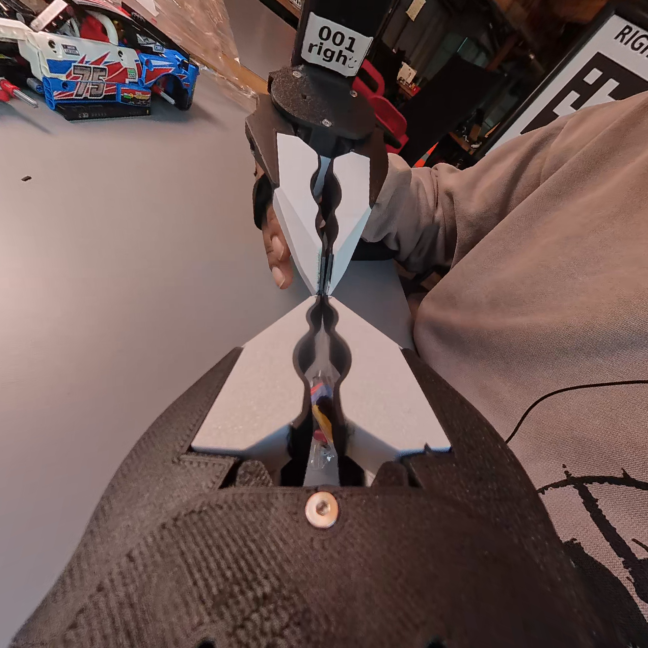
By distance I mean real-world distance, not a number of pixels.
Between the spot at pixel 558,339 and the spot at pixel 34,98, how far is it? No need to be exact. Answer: 19 in
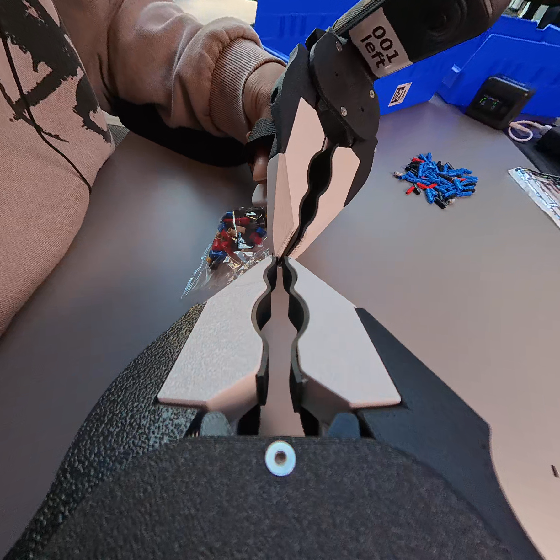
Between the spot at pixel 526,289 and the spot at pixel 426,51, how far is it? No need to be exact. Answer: 9 in
